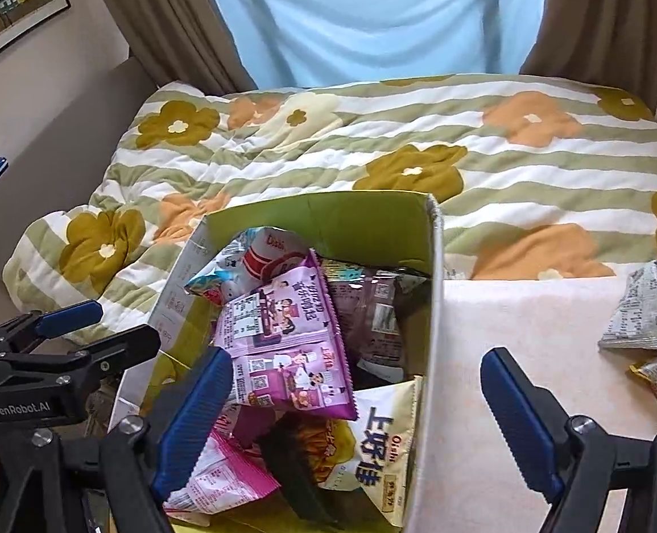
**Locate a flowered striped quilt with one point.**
(410, 145)

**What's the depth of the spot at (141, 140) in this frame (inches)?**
38.6

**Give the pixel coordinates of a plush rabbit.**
Not visible.

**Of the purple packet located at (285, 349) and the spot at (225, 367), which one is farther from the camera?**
purple packet located at (285, 349)

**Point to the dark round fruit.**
Not visible.

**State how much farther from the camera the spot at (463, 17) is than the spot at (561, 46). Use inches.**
7.1

